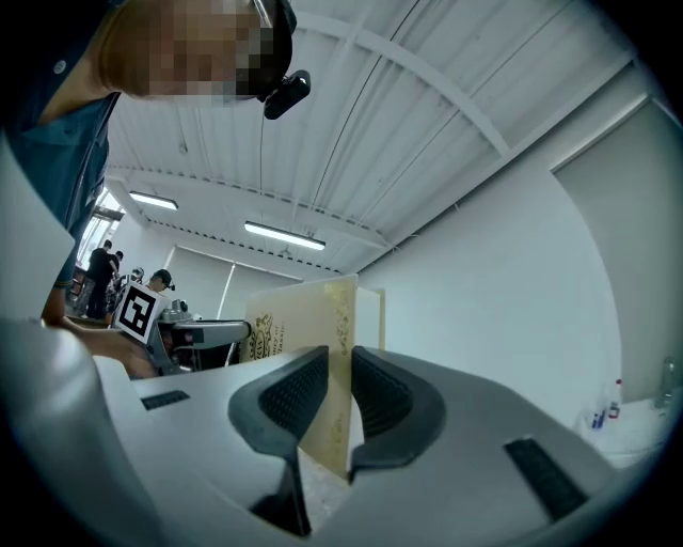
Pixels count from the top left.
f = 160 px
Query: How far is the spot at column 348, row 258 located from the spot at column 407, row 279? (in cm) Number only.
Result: 147
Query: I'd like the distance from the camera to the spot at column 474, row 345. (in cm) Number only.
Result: 101
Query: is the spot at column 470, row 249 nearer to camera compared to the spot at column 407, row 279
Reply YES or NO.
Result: YES
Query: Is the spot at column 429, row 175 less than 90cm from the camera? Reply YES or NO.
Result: NO
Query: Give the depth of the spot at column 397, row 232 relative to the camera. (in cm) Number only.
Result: 214
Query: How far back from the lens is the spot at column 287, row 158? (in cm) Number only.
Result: 137
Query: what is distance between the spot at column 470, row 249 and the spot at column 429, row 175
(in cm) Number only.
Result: 82
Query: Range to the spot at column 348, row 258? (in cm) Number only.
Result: 322
